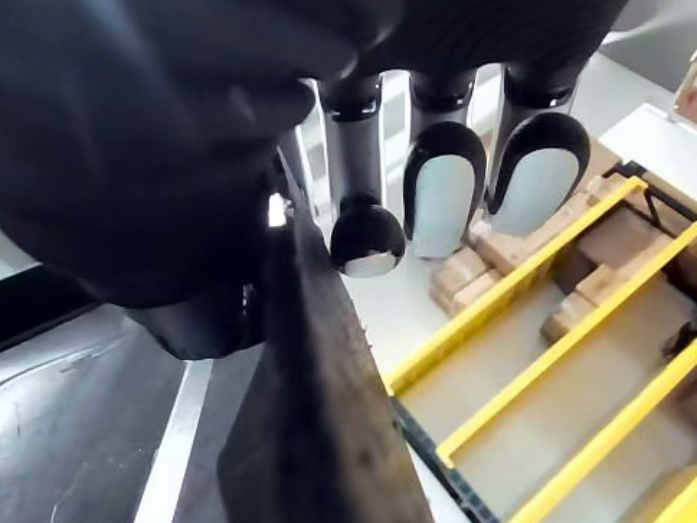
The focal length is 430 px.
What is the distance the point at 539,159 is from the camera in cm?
9.8

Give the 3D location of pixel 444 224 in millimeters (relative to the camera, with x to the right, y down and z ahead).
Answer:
(26, -10, 118)

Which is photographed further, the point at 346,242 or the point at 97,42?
the point at 346,242

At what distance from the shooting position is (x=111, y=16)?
0.044 m

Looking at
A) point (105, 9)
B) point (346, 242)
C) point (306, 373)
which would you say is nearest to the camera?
point (105, 9)

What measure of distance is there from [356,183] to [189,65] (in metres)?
0.074

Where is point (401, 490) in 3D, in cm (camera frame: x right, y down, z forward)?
(0.8, 3.7, 6.7)

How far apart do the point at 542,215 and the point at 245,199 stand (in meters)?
0.079

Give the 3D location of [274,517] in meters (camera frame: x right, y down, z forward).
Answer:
(-0.011, 0.038, 0.062)

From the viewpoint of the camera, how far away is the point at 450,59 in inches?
2.72

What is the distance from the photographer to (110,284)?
0.068 m

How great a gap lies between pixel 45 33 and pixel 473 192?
0.091 m

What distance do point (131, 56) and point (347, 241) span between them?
7.5 cm

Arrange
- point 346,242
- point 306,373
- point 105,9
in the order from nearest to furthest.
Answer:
point 105,9, point 306,373, point 346,242

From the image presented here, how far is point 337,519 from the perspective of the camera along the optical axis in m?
0.059

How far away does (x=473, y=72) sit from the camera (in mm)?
101

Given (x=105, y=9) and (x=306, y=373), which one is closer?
(x=105, y=9)

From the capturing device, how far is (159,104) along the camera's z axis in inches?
1.99

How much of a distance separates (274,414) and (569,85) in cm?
8.2

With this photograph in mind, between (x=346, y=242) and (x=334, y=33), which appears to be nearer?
(x=334, y=33)

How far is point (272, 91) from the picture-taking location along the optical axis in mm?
59

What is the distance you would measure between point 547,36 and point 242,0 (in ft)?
0.138

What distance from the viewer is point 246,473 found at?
62 mm
